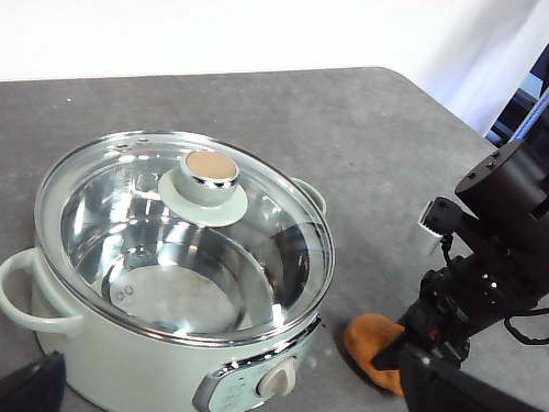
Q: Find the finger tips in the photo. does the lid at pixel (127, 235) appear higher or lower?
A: Higher
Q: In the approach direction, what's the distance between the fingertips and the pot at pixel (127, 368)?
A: 7 in
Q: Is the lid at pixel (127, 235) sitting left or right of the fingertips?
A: Left
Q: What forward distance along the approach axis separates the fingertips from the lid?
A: 14 in
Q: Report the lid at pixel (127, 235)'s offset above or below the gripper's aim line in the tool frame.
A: 3 in down
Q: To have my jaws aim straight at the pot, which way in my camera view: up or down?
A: Down
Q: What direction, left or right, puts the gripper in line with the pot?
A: Left
